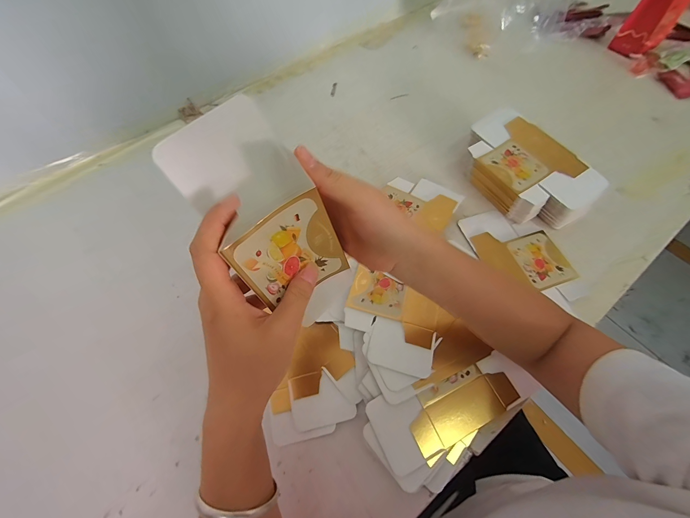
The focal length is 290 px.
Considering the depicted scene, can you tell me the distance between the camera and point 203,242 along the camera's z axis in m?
0.167

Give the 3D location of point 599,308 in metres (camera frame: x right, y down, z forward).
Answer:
(0.315, 0.061, 0.363)

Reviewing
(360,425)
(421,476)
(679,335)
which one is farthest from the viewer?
(679,335)

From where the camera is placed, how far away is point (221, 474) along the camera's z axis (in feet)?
0.621

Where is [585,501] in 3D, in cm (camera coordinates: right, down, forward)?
(18.4, 18.5, 22.4)

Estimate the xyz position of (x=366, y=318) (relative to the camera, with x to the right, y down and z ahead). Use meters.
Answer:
(0.025, 0.070, 0.346)

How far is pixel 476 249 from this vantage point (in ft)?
1.333

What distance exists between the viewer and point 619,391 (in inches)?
8.78

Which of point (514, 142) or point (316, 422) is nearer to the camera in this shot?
point (316, 422)

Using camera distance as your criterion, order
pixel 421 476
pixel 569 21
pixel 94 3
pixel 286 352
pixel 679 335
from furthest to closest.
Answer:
pixel 679 335 → pixel 569 21 → pixel 94 3 → pixel 421 476 → pixel 286 352

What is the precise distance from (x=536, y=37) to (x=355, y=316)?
1.947 feet

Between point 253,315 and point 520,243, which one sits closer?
point 253,315

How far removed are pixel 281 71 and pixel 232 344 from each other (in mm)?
626

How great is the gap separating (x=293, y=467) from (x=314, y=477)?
0.025 metres

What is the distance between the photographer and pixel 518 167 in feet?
1.345

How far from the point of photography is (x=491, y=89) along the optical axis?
63.8 cm

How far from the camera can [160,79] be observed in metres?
0.602

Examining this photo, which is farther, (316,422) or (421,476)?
(316,422)

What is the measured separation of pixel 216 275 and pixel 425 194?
1.128 feet

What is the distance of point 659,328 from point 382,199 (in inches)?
57.85

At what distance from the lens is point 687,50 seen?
57.5 cm

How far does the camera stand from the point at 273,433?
31.6 cm

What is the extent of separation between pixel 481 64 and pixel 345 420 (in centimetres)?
72.0
